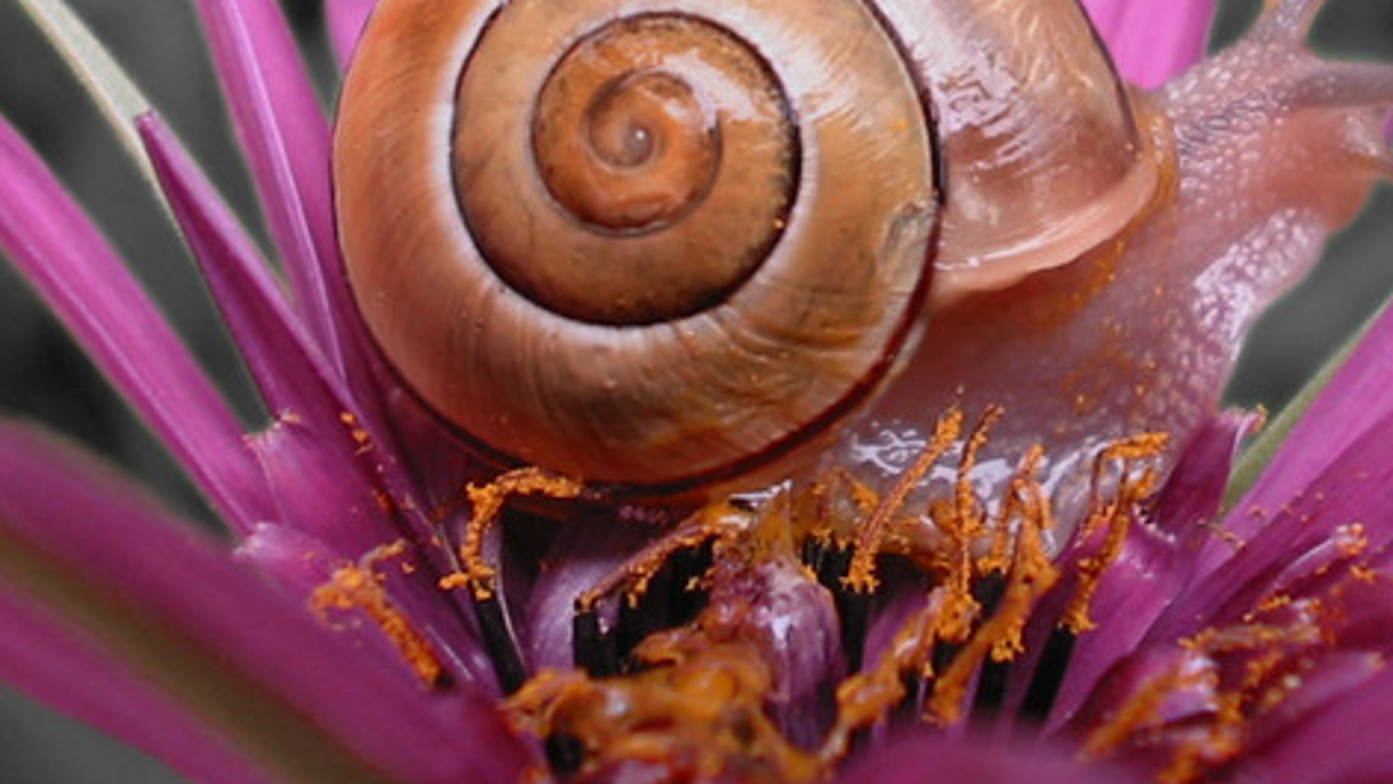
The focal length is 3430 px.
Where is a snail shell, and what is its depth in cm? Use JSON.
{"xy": [714, 137], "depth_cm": 6.9}
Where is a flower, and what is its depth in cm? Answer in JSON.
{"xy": [847, 652], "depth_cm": 7.3}
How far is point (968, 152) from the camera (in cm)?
7.2
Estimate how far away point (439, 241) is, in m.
0.070
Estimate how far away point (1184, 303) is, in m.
0.077
